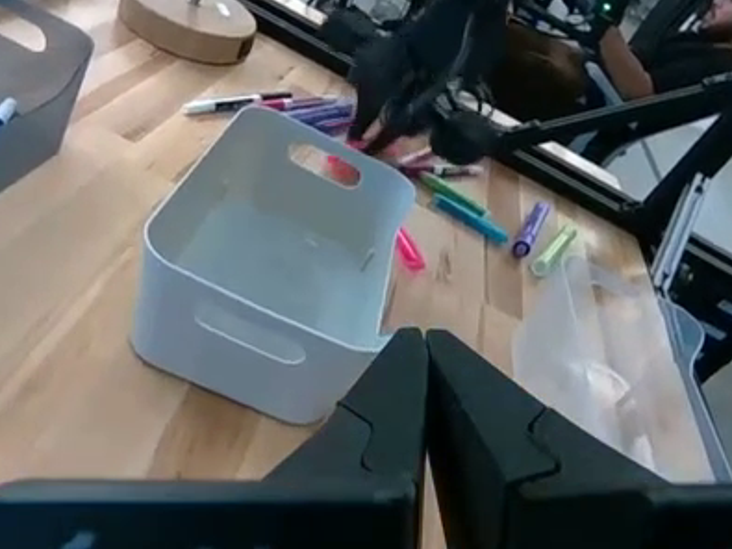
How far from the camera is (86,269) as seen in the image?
1.189 feet

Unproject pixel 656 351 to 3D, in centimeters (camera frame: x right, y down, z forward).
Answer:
(28.7, 7.6, 58.7)

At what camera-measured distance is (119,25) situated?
597mm

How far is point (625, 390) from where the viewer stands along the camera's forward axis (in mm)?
515

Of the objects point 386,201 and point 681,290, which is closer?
point 386,201

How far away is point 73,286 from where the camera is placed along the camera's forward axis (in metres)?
0.351

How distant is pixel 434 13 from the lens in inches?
16.98

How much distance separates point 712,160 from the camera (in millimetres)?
716

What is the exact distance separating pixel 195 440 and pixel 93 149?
248 millimetres

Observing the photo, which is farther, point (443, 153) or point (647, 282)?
point (647, 282)

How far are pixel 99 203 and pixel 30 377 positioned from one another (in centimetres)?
14.6

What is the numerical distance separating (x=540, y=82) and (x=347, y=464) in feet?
6.665

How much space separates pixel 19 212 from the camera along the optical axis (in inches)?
14.62

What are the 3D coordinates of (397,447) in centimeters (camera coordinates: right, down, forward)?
(0.3, 1.8, 6.4)

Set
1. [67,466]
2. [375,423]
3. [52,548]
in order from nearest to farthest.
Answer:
[52,548]
[375,423]
[67,466]

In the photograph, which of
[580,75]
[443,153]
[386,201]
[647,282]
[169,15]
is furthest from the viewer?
[580,75]

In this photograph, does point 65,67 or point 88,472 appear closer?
point 88,472

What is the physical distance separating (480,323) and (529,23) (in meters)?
1.808

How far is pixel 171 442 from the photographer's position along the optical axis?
308 mm

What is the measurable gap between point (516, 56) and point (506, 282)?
1529 mm

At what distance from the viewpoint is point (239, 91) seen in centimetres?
60.8

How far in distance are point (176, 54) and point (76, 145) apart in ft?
0.694

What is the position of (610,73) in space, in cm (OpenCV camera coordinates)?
(82.6, -67.9, 198.5)
